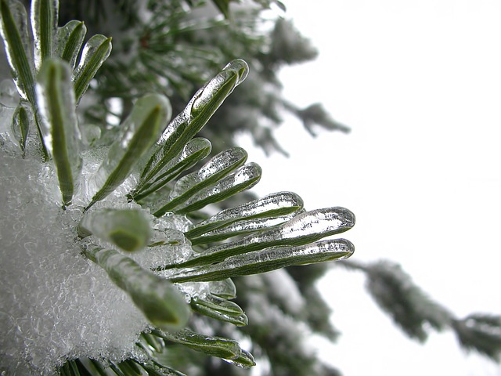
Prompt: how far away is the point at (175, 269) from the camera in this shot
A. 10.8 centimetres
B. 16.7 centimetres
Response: A. 10.8 centimetres

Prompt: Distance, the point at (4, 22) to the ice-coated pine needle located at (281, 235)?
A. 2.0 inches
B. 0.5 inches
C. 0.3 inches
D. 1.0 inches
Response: A. 2.0 inches

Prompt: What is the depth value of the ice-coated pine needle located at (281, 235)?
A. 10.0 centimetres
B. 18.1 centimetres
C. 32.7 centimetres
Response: A. 10.0 centimetres

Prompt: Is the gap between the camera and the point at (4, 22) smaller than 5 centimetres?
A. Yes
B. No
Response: B. No

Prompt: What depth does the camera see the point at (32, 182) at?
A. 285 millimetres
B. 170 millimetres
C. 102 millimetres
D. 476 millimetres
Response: C. 102 millimetres

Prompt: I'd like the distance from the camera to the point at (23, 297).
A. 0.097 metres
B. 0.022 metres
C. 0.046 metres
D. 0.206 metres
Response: A. 0.097 metres

